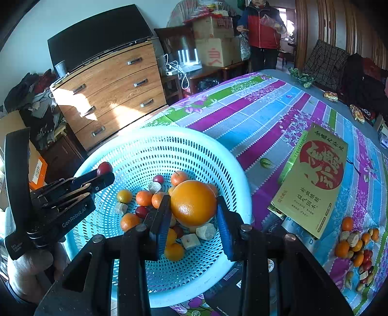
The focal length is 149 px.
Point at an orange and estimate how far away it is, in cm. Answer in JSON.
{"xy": [193, 203], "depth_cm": 10.0}
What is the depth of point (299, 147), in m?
0.296
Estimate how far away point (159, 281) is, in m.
0.199
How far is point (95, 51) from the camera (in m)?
0.681
